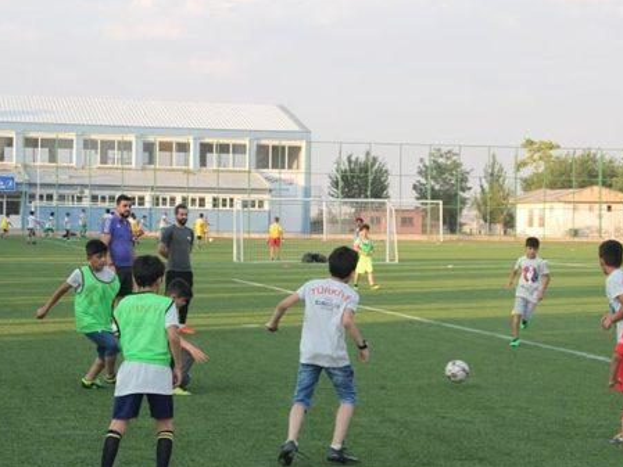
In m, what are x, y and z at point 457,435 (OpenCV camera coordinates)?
(1.18, 1.65, 9.77)

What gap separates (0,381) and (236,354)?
11.8 ft

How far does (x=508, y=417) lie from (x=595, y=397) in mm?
1702

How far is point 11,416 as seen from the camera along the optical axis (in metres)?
10.6

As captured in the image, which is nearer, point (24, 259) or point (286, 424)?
point (286, 424)

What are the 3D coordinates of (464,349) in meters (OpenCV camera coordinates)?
(2.06, 1.57, 16.19)

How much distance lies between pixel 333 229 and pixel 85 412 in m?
45.7

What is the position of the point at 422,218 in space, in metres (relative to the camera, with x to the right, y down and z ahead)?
(7.06, -0.97, 76.66)

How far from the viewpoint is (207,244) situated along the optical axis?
65.1 meters

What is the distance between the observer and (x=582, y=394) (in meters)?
12.1

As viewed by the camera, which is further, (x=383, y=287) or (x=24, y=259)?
(x=24, y=259)

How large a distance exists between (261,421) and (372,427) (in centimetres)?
97

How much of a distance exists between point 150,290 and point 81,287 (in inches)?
172

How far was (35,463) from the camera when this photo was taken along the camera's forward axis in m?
8.58

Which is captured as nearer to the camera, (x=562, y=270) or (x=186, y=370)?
(x=186, y=370)

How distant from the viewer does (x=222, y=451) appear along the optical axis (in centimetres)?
908

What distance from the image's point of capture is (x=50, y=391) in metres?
12.1

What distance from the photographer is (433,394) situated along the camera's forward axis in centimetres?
1210

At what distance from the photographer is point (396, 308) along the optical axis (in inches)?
917

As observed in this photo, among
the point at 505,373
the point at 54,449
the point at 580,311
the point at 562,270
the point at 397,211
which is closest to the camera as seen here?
the point at 54,449

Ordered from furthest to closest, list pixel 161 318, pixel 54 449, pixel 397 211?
pixel 397 211
pixel 54 449
pixel 161 318

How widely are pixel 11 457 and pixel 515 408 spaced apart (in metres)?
4.73

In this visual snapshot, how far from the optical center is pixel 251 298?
85.2 ft
